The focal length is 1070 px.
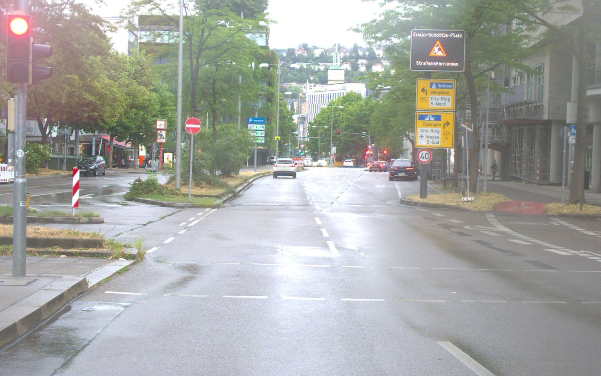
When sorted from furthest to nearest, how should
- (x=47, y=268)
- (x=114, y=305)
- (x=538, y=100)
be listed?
1. (x=538, y=100)
2. (x=47, y=268)
3. (x=114, y=305)

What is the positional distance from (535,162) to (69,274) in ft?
205

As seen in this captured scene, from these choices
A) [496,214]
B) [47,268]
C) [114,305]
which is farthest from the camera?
[496,214]

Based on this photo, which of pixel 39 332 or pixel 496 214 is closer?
pixel 39 332

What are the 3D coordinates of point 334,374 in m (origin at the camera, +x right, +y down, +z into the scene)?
(0.27, 1.42, 8.05)

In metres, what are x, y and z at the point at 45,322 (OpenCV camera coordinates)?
(-2.41, 1.31, 10.22)

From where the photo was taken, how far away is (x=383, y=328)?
10.5 metres

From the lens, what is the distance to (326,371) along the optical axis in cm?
824

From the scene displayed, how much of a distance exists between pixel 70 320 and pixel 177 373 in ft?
9.44

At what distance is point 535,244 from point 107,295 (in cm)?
1273

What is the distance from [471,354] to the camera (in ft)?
29.9

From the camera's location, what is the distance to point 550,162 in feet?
220

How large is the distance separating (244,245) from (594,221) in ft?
48.0

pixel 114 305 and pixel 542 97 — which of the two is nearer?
pixel 114 305

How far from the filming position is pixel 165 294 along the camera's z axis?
41.6 ft

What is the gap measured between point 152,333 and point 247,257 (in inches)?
314

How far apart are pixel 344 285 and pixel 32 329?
5368 mm

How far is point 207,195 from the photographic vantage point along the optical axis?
42.2 m

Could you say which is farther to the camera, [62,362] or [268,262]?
[268,262]

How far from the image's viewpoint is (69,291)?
11449mm

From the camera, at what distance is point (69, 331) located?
9.93m

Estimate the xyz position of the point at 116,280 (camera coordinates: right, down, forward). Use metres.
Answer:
(-2.37, 1.24, 13.96)

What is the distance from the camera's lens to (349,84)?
4201cm
